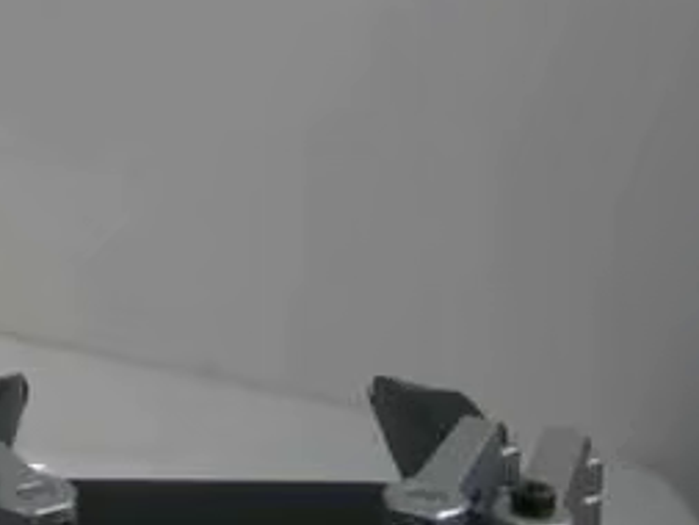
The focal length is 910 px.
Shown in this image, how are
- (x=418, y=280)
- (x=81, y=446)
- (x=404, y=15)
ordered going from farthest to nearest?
(x=418, y=280)
(x=404, y=15)
(x=81, y=446)

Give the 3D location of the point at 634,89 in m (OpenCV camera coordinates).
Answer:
(0.147, -0.092, 0.512)

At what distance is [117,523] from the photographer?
155 mm

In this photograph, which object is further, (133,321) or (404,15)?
(133,321)

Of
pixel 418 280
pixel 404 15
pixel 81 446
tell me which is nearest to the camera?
pixel 81 446

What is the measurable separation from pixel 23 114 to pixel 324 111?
0.18m

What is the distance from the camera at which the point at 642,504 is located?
0.53m

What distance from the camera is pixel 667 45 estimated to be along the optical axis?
50.4 centimetres

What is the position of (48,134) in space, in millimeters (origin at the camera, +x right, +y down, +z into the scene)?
(-182, -77, 524)

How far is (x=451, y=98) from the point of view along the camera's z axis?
51.4cm

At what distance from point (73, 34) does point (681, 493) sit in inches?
17.37

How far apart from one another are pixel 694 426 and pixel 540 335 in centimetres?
9.9

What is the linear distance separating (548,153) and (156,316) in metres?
0.25

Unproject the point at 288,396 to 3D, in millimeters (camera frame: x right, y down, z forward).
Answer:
(-39, 81, 561)

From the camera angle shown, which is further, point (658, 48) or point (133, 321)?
point (133, 321)

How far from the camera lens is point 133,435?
1.552ft

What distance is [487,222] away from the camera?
1.753 feet

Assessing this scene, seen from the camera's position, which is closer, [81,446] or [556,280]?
[81,446]

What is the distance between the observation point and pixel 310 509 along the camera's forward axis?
16.6cm

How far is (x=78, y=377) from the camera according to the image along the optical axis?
0.52 meters

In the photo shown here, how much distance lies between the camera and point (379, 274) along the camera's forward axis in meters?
0.55

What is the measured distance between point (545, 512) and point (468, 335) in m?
0.39

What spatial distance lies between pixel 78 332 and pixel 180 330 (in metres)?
0.07
